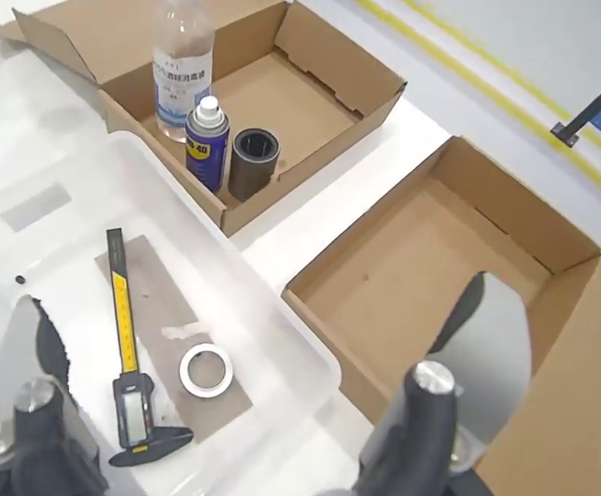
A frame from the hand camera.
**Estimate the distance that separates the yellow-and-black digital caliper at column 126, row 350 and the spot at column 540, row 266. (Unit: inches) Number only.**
19.9

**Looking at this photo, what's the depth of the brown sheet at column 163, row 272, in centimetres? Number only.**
37.7

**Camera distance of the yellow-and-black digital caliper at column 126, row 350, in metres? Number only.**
0.320

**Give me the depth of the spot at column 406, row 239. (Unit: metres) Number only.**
0.478

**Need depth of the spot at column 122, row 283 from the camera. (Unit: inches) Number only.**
13.8

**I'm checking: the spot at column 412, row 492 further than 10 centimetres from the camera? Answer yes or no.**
no

